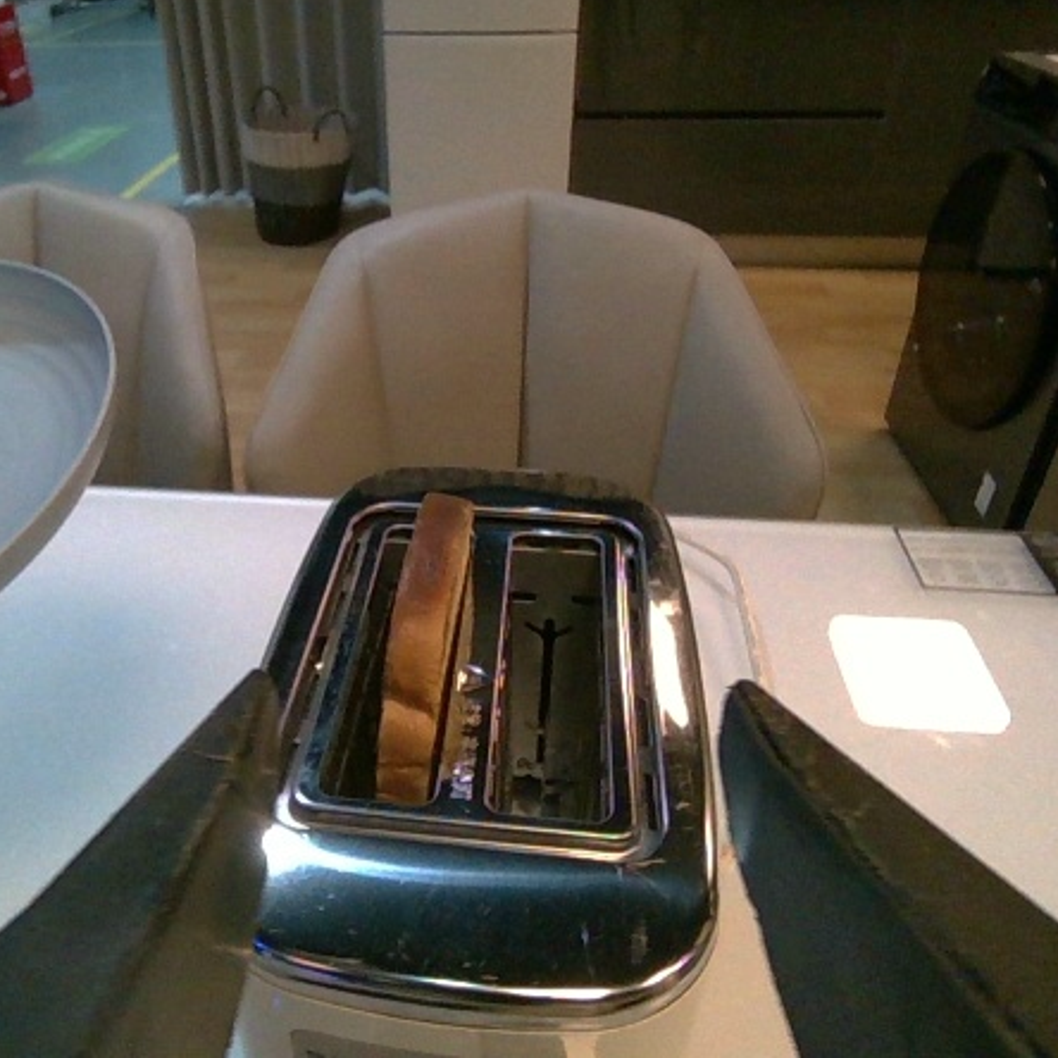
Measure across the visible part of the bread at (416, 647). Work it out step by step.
Physical size ≈ 2.3 cm
Edge pixels: (386, 643), (454, 654)
Size in the image = sqrt((454 - 386)^2 + (654 - 643)^2) = 69 px
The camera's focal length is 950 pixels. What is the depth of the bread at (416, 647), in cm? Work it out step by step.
Depth = focal length * physical size / size in the image = 950 * 2.3 / 69 = 31.7 cm
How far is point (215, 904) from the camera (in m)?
0.08
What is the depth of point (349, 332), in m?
0.85
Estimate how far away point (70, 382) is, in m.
0.33
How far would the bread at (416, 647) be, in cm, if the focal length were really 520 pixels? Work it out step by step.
Depth = focal length * physical size / size in the image = 520 * 2.3 / 69 = 17.3 cm
